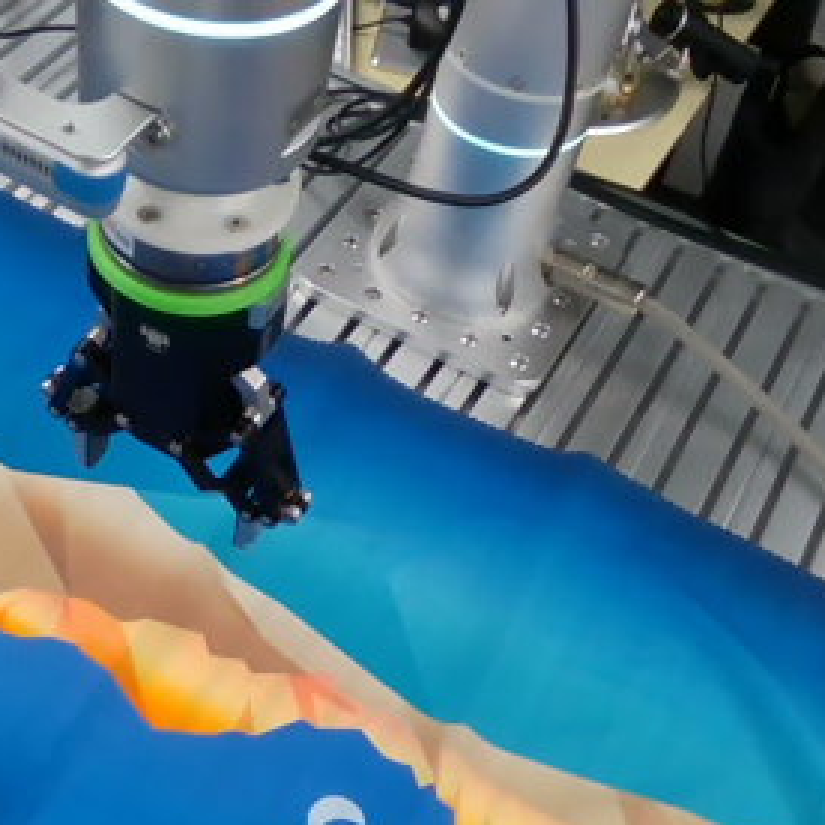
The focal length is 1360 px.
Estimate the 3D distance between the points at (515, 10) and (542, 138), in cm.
10.4
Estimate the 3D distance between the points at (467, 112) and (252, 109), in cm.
56.8
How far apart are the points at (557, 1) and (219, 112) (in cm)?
53.0
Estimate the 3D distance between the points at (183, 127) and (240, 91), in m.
0.024
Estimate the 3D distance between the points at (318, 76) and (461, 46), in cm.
53.6
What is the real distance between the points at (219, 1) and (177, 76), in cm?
3.4
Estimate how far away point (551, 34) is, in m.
0.940
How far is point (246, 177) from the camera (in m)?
0.516
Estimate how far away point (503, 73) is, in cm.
97.2
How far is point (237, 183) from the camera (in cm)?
51.7
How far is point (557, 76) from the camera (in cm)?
96.6
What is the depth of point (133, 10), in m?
0.463
